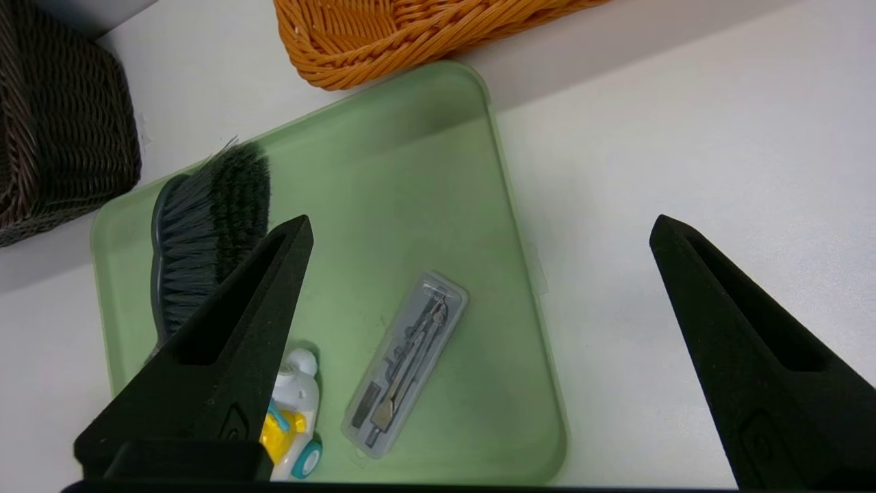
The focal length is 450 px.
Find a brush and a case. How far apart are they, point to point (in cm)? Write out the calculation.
Brush: at (205, 232), depth: about 29.1 cm
Case: at (407, 363), depth: about 28.1 cm
Offset across the image: about 15.8 cm
Depth offset = 29.1 - 28.1 = 1.0 cm
Total distance = sqrt(offset across the image^2 + depth offset^2) = sqrt(15.8^2 + 1.0^2) = 15.8 cm
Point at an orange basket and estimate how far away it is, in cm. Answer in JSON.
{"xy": [382, 41], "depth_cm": 21.0}
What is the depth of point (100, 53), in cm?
38.0
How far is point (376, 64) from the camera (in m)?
0.212
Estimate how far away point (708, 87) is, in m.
0.238
